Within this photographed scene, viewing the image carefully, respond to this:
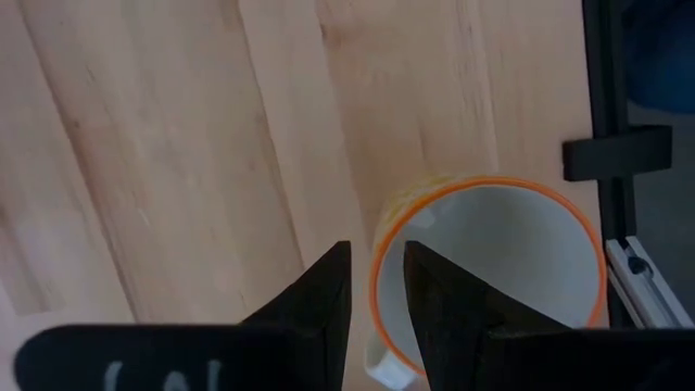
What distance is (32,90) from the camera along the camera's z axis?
0.755 feet

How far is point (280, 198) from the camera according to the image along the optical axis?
237 millimetres

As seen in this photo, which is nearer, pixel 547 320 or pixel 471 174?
pixel 547 320

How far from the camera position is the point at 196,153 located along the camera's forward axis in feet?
0.766

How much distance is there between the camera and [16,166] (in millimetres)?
242

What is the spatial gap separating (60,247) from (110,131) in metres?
0.096

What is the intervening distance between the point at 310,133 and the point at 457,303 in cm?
17.7

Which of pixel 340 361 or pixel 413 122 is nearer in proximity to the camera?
pixel 340 361

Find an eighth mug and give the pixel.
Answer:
(490, 261)

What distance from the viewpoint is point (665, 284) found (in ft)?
0.699

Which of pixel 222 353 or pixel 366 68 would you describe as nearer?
pixel 222 353

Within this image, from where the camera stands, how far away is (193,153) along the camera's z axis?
0.766 ft

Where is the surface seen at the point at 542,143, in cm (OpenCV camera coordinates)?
(12.1, -3.5, 22.0)

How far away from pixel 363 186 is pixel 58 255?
22.9 cm

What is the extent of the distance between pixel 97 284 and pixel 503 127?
30.5 cm

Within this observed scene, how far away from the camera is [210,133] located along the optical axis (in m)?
0.230

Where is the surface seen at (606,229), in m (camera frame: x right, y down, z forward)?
(0.169, 0.020, 0.230)

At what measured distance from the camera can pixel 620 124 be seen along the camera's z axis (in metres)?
0.215

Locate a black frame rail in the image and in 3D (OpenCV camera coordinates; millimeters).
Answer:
[608, 98], at (159, -62, 214)
